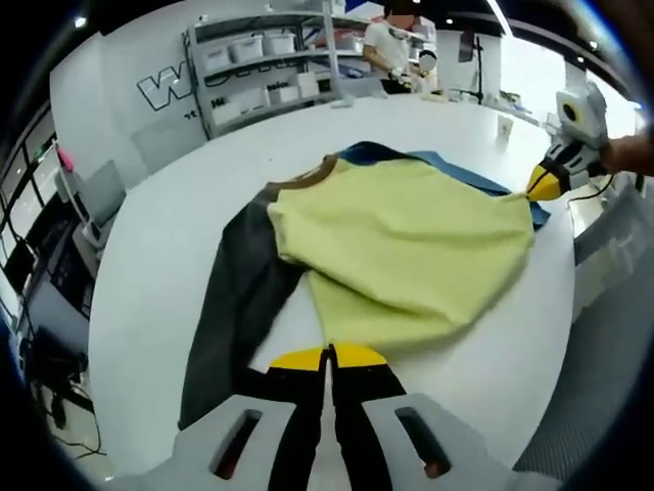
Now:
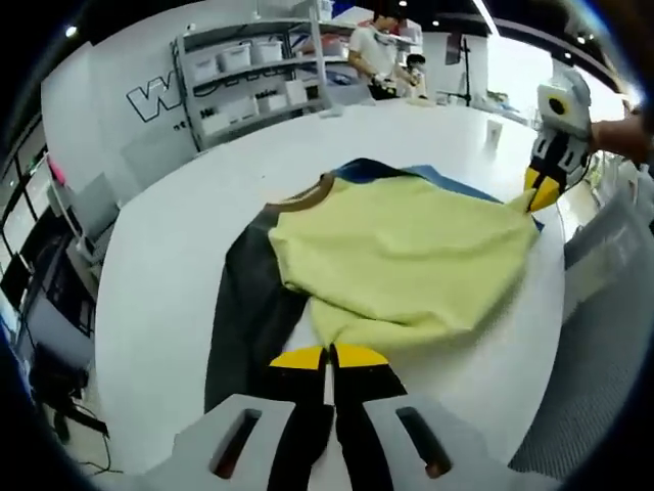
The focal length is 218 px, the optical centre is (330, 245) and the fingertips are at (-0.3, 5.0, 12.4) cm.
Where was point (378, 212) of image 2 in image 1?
[380, 192]
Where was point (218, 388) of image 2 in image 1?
[200, 364]
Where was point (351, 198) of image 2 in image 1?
[352, 179]
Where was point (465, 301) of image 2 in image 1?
[466, 291]
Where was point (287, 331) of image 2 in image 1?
[279, 304]
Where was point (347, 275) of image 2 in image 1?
[346, 250]
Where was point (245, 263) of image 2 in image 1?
[242, 236]
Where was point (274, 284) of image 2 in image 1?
[269, 256]
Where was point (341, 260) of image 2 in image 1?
[341, 235]
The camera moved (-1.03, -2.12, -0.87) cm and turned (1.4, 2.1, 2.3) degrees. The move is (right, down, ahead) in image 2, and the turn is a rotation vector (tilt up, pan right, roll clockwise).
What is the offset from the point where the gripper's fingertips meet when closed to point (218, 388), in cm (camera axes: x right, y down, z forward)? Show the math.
Same point in image 1: (200, 364)
Lens distortion: large, but it mostly cancels out here
Without the rotation = (200, 364) rotated by (-1.4, -2.1, -2.3) degrees = (192, 379)
Shift in x = 192 − 218 = -26 px
Pixels from centre = 192 − 330 = -138 px
Depth = (focal length × move right − pixels from centre × move ahead) / shift = (218 × (-1.03) − (-138) × (-0.87)) / (-26) = (-224.54 − 120.06) / (-26) = -344.6 / (-26) = 13.3 cm
Right of the camera ≈ -9.3 cm
Down from the camera ≈ 11.8 cm
Offset = (right, down, depth) − fingertips = (-9.3, 11.8, 13.3) − (-0.3, 5.0, 12.4) = (-9.0, 6.8, 0.9) cm
Between the fingers? no
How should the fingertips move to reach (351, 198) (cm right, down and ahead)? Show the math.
Same point in image 1: (352, 179)
Lens distortion: too large to triangulate
Depth ≈ 33.5 cm
Right of the camera = (x − centre x) × depth / focal length = (351 − 330) × 33.5 / 218 = 3.2 cm
Down from the camera = (y − centre y) × depth / focal length = (198 − 245) × 33.5 / 218 = -7.2 cm
Offset = (right, down, depth) − fingertips = (3.2, -7.2, 33.5) − (-0.3, 5.0, 12.4) = (3.5, -12.2, 21.1) cm
Between the fingers? no
